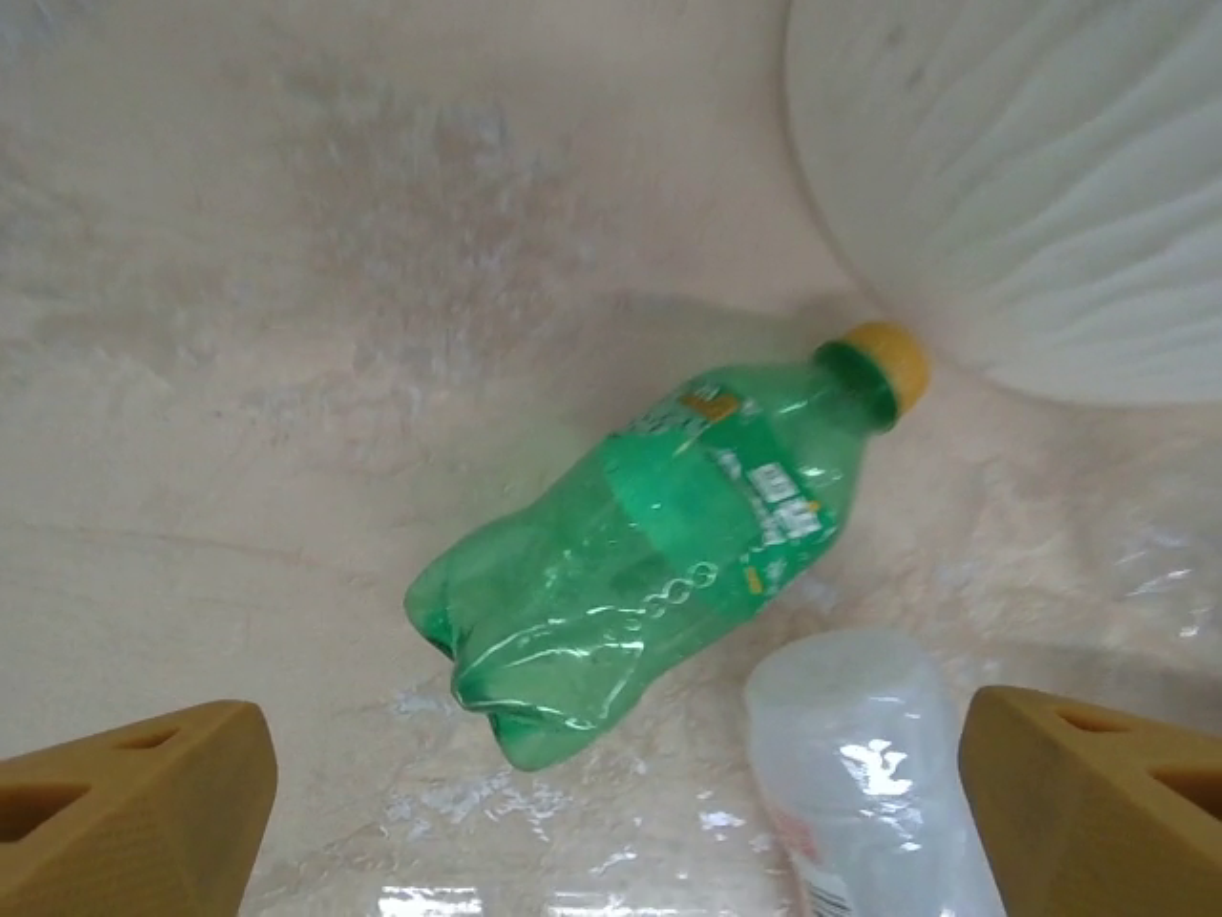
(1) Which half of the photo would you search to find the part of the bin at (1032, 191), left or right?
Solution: right
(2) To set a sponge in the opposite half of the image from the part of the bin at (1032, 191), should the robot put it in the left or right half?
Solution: left
